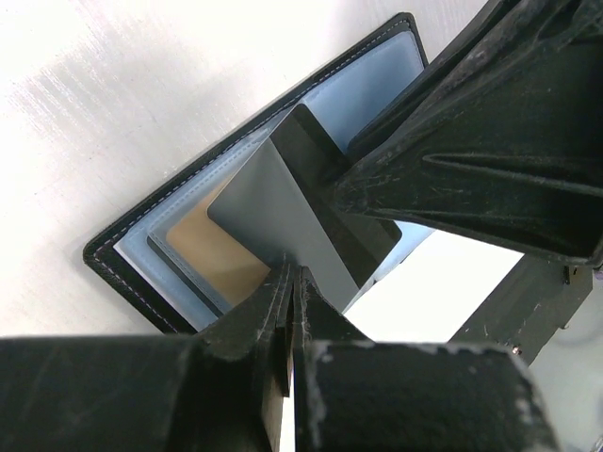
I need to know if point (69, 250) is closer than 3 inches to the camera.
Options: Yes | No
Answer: No
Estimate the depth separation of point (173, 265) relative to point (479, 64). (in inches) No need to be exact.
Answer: 1 inch
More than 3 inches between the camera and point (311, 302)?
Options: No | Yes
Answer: Yes
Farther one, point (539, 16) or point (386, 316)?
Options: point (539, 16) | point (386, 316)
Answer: point (386, 316)
